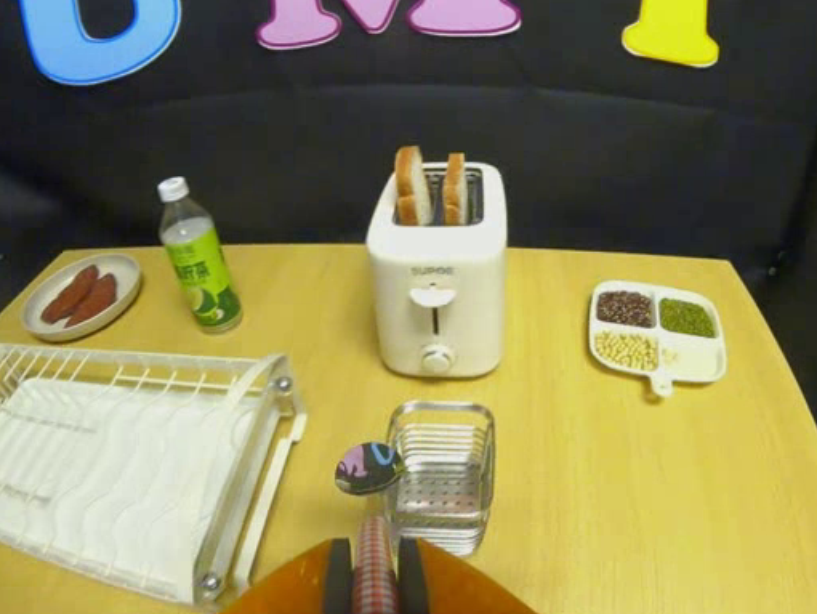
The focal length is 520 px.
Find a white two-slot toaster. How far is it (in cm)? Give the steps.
Pixel: (438, 263)
Edge pixels: (372, 270), (505, 270)
Size in the image = 505 - 372 = 133 px
True size: about 11.1 cm
Distance = focal length * true size / size in the image = 520 * 11.1 / 133 = 43.4 cm
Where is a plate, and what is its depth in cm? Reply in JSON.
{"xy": [117, 263], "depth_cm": 71.0}
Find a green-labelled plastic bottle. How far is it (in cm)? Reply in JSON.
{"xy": [188, 223], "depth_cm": 50.5}
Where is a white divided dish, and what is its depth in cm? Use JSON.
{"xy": [686, 355], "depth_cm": 46.9}
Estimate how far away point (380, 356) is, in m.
0.541
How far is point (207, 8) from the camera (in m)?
0.548
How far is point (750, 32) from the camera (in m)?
0.491
